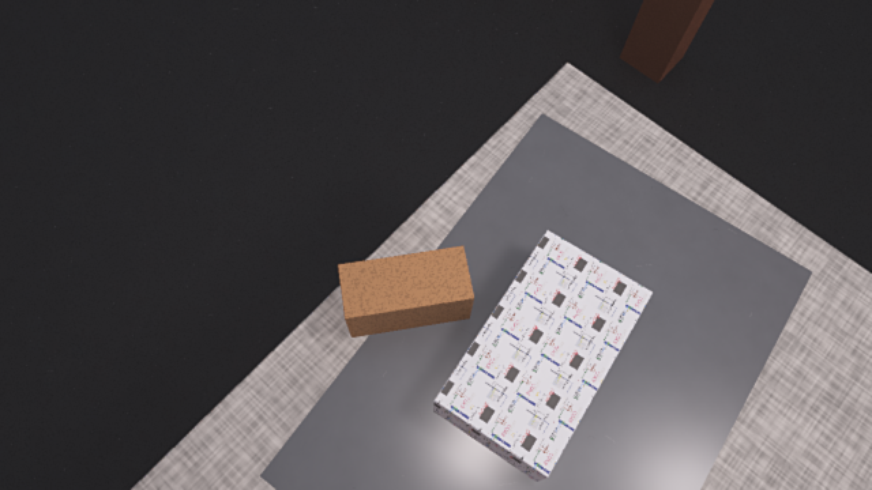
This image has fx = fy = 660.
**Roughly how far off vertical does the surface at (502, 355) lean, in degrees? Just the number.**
90

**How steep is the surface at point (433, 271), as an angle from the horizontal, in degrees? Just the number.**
0

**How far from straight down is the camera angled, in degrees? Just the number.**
23

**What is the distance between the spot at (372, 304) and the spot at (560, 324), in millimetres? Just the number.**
207

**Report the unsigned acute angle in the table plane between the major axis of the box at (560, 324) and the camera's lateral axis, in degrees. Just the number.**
56

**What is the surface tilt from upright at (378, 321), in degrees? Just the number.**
0

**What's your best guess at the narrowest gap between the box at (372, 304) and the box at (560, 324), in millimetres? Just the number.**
24

